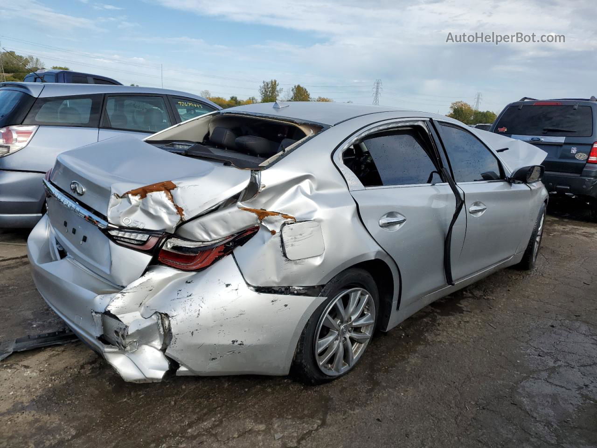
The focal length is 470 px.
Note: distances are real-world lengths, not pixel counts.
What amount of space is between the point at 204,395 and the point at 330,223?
1.14 m

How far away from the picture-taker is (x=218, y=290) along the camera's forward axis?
2068mm

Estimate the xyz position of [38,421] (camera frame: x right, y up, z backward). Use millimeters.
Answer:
(-1236, -937, -2236)

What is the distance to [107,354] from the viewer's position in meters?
2.07

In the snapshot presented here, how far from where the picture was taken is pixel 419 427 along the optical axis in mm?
2365

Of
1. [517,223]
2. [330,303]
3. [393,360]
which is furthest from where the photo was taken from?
[517,223]

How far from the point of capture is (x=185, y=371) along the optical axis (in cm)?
212

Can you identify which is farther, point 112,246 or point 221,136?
point 221,136

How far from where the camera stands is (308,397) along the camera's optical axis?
2.54 meters

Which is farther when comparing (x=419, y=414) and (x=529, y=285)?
(x=529, y=285)

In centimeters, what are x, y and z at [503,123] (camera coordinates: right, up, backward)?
(335, 164, -772)

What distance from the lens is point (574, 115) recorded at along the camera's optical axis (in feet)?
22.9

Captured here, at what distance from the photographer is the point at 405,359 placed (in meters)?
3.01

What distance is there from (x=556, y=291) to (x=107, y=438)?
13.0 ft

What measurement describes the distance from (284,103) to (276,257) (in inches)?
63.0

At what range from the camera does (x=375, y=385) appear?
2.70m

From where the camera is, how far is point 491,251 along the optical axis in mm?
3758

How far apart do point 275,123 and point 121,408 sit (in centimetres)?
196

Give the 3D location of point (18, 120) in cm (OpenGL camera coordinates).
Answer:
(-262, 97, -442)

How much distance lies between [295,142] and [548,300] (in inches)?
114

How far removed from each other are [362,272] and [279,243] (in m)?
0.65

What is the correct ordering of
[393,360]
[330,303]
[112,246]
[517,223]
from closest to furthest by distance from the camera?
[112,246] < [330,303] < [393,360] < [517,223]

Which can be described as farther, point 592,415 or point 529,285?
point 529,285
